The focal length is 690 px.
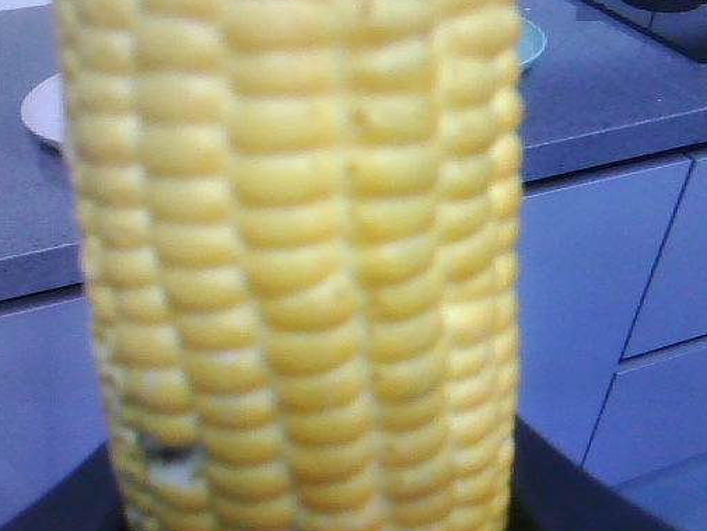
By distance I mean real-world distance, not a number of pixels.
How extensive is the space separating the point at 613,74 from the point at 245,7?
865mm

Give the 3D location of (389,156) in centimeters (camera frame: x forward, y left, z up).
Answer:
(6.7, -0.3, 1.0)

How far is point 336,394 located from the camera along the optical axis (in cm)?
7.2

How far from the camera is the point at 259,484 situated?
74 mm

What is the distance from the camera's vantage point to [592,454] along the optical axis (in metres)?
1.118

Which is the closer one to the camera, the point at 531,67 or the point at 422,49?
the point at 422,49

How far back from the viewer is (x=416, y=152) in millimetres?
67

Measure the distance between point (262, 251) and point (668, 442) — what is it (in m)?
1.246

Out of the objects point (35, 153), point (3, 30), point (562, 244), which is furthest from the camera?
point (3, 30)

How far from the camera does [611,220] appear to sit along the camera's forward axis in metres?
0.810

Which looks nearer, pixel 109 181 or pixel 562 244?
pixel 109 181

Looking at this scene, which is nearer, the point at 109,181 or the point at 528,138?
the point at 109,181

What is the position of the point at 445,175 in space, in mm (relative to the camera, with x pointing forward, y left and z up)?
(71, -9, 9)

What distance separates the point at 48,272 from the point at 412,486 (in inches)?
22.44

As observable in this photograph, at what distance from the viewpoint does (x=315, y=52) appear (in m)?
0.062

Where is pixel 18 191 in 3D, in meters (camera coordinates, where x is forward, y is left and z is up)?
(0.636, 0.312, 0.069)

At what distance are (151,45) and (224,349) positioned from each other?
0.030 metres

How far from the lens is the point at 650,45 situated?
906 mm

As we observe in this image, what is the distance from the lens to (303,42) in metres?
0.061

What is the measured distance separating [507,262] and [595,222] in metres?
0.765

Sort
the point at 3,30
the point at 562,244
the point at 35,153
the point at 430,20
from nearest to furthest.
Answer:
the point at 430,20 < the point at 35,153 < the point at 562,244 < the point at 3,30

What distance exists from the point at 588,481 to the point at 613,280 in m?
0.850

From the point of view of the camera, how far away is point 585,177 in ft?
2.496
